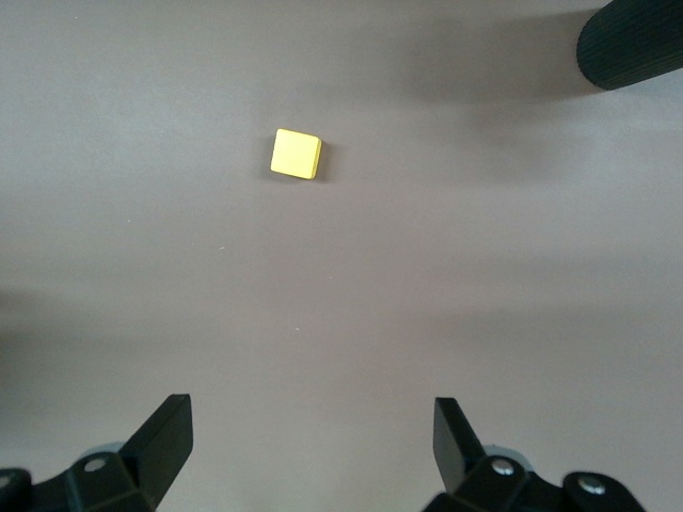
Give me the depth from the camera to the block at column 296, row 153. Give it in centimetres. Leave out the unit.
49
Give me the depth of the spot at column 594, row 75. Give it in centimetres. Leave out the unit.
49
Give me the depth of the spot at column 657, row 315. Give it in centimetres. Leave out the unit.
57
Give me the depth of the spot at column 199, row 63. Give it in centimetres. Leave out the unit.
51
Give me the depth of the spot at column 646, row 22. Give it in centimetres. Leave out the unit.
37
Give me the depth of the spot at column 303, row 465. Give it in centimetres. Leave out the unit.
63
